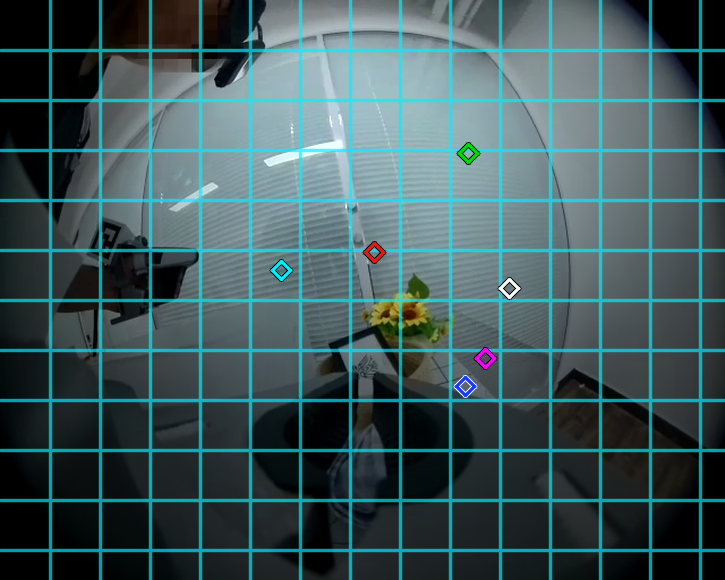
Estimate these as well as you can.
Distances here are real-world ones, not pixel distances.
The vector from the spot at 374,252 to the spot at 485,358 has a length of 66.5 centimeters.
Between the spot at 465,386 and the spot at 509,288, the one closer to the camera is the spot at 465,386.
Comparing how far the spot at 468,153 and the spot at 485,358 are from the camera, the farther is the spot at 485,358.
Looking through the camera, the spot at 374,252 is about 55.2 centimeters away.
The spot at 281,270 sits 55.8 centimeters from the camera.
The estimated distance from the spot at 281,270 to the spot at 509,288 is 90.7 centimeters.
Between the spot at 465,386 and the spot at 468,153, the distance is 81.0 centimeters.
